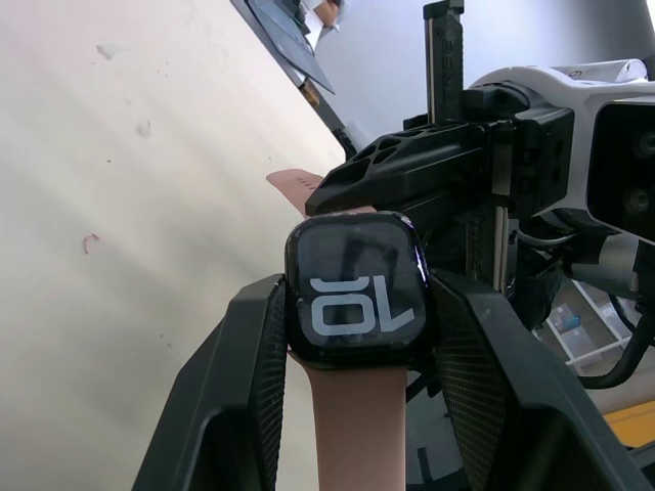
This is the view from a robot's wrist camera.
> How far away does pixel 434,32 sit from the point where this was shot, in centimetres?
11.9
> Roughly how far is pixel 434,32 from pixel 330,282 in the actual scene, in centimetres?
8.3
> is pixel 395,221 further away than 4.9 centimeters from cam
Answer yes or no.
Yes.
